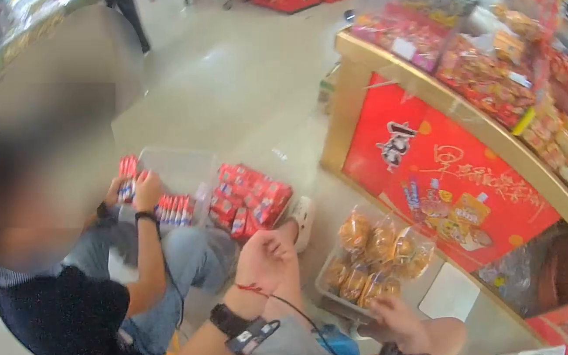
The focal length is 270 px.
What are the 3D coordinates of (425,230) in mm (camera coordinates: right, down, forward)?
(637, 250, 1072)

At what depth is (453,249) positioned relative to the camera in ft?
3.375

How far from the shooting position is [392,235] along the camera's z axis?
0.732 metres

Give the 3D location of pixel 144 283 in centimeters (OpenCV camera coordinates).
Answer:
(-31.8, 25.3, 52.6)

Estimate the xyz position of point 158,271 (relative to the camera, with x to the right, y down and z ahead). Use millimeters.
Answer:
(-293, 228, 560)

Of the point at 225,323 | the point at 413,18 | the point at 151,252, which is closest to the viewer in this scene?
the point at 225,323

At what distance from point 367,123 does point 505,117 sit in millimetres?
531

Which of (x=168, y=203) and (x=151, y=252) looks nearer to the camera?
(x=151, y=252)

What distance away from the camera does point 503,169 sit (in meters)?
0.630

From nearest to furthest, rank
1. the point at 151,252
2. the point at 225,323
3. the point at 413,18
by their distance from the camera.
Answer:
the point at 225,323 → the point at 151,252 → the point at 413,18

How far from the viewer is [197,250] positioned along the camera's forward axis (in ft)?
2.050

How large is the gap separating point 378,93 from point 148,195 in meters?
0.781

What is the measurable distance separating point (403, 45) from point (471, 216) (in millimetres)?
677

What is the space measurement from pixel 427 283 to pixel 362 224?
65.0 cm

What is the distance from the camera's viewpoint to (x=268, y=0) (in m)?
2.404

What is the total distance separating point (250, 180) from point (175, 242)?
1.792 feet

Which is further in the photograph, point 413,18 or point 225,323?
point 413,18

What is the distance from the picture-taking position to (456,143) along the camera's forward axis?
710 mm

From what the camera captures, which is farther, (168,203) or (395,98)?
(168,203)

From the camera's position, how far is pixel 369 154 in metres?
1.073

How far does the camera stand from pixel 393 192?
108.8cm

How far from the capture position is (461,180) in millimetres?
784

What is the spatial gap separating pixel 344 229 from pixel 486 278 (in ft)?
3.001
